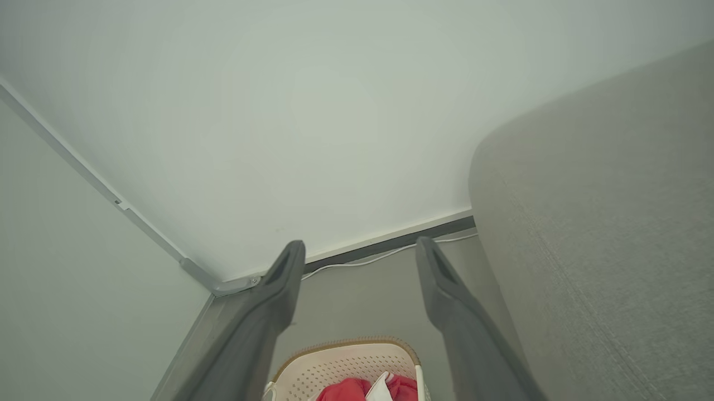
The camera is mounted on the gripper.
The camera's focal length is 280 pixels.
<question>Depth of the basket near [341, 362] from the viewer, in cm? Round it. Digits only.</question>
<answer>54</answer>
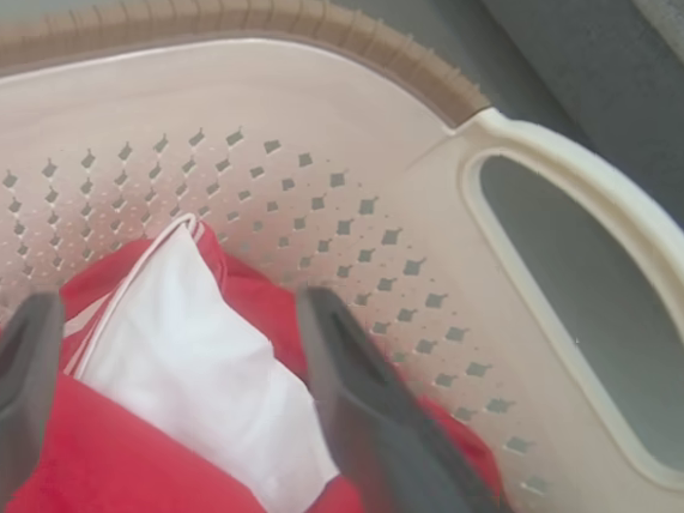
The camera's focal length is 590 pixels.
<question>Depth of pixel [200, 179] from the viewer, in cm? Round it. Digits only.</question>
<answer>20</answer>
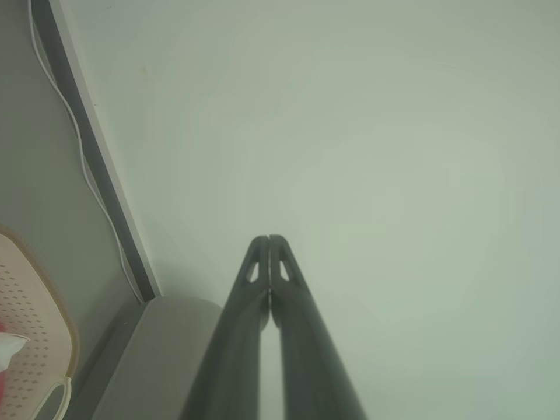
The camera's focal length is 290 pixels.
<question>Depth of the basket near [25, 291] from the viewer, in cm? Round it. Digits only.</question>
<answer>40</answer>
